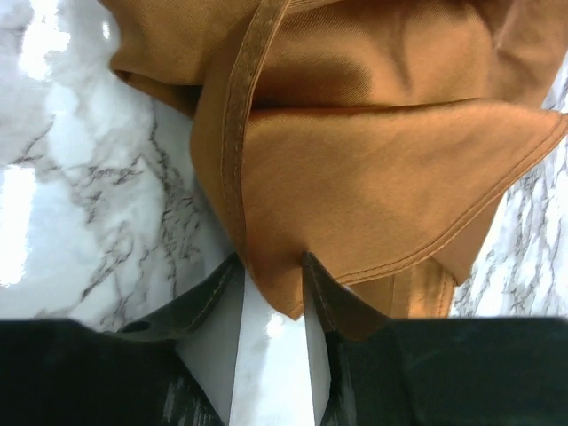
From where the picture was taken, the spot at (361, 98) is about 11.7 centimeters away.
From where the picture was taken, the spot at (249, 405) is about 17.2 centimeters away.
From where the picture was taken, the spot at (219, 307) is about 9.3 centimeters away.
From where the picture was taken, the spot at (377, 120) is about 11.9 centimeters away.
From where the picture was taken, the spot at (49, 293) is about 12.8 centimeters away.
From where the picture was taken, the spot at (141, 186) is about 13.4 centimeters away.
